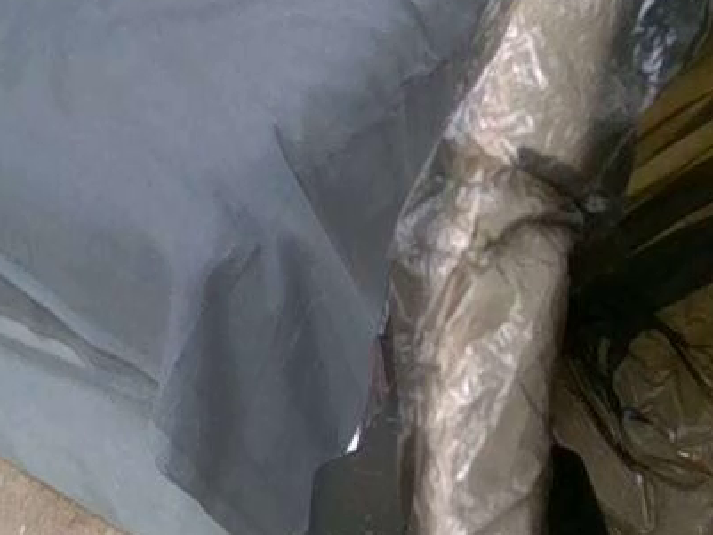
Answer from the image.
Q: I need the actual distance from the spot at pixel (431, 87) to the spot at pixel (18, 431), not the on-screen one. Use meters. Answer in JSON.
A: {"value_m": 0.378}
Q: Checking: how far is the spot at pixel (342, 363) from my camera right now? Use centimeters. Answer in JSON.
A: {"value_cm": 49.7}
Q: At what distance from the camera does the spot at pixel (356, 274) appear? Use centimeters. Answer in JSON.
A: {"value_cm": 50.5}
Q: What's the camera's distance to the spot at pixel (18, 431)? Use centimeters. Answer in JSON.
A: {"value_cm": 67.6}
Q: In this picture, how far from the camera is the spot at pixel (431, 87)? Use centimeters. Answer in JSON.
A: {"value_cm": 57.7}
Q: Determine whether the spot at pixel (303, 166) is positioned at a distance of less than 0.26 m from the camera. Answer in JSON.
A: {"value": false}
